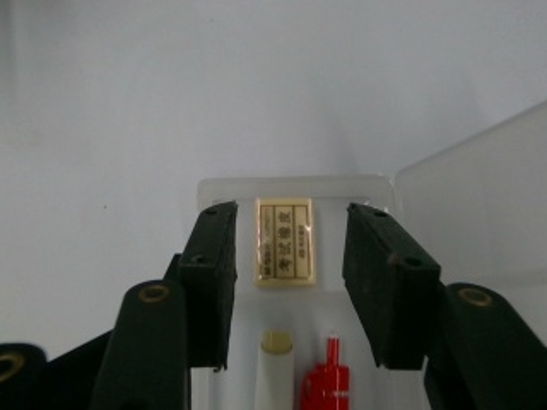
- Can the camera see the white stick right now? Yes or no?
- yes
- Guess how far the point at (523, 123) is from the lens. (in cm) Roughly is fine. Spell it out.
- thirteen centimetres
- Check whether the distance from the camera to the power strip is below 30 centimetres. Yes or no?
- not in view
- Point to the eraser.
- (286, 240)
